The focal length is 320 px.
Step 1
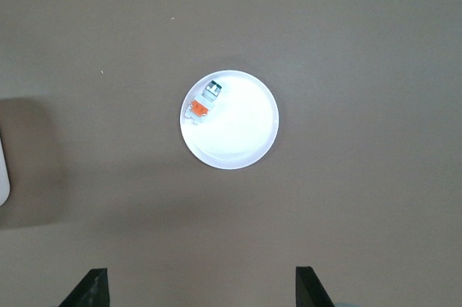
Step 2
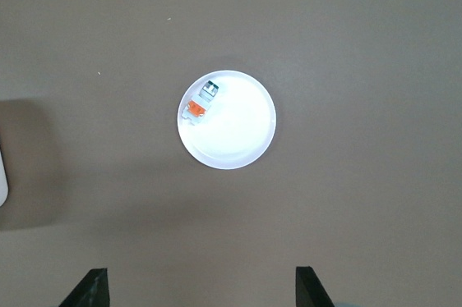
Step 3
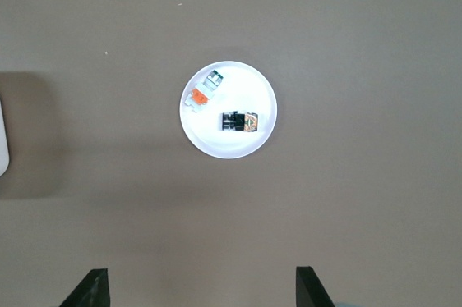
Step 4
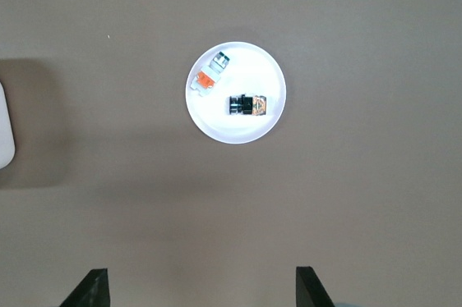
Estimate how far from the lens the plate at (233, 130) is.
0.610 meters.
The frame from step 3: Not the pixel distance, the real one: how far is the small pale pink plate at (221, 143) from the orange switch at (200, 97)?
0.100 meters.
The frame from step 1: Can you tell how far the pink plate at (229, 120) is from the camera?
0.607 meters.
